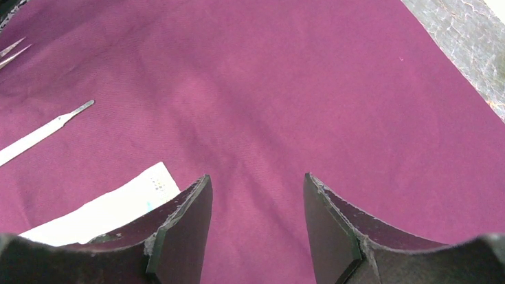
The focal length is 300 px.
find the forward offset of the thin metal instrument near (27, 141) from the fingertips along the tool axis
[inches]
=> roughly 3.3 inches
For the thin metal instrument near (27, 141), what's the left/right correction for the gripper, in inches?
=> 7.9 inches left
